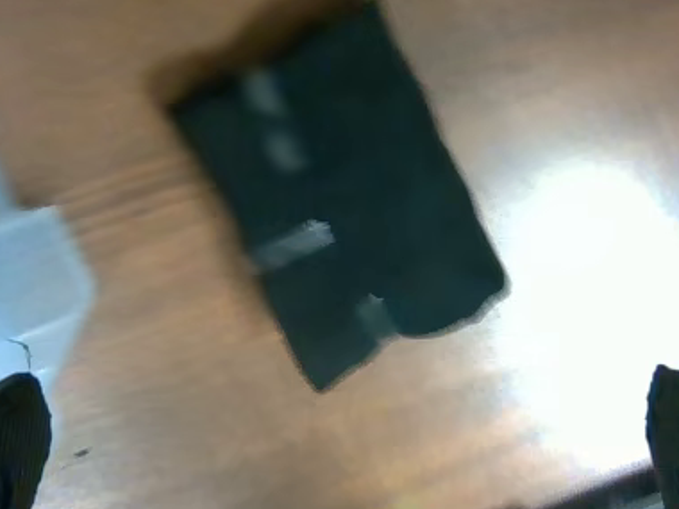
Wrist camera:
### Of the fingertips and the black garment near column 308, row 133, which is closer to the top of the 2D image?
the black garment near column 308, row 133

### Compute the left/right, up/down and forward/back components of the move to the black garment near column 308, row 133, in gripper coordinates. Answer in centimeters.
left: 1.0 cm / down: 2.5 cm / forward: 21.4 cm

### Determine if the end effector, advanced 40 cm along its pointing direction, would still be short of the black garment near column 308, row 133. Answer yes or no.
no

